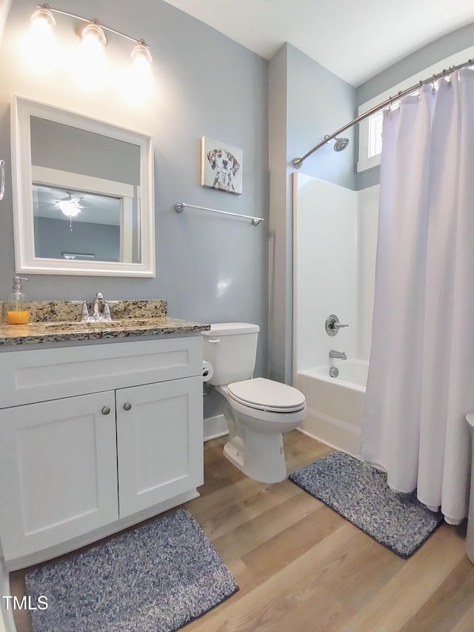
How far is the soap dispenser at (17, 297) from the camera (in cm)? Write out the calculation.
Endpoints: (17, 276), (17, 325)
True span ~ 21.0 cm
Span in the image = 325 - 276 = 49 px
Focal length ~ 300 px
Distance from the camera = focal length * true span / span in the image = 300 * 21.0 / 49 = 128.6 cm
